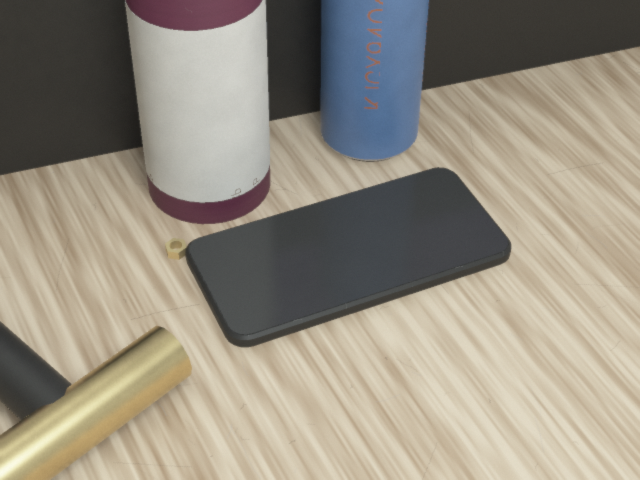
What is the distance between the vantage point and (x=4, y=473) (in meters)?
0.463

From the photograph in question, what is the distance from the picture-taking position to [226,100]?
54.9 centimetres

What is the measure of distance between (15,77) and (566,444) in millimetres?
316

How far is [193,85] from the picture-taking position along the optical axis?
0.539 metres

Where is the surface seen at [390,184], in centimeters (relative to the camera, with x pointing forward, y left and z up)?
(61.0, -3.6, 2.8)

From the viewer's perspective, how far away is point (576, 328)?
1.808 ft

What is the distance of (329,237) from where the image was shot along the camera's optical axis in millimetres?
581

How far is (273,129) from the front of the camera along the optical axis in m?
0.654

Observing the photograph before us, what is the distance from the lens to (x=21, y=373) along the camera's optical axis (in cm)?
49.7

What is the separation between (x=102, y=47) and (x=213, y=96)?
82 mm

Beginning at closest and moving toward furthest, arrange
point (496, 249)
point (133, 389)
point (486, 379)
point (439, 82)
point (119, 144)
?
point (133, 389) → point (486, 379) → point (496, 249) → point (119, 144) → point (439, 82)

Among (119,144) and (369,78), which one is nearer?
(369,78)

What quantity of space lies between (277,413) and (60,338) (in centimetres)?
10.9

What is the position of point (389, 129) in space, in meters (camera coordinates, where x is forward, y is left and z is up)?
(0.617, -0.036, 0.057)

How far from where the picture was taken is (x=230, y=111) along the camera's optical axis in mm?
555

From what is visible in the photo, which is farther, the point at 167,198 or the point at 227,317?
the point at 167,198

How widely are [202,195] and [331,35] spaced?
101mm
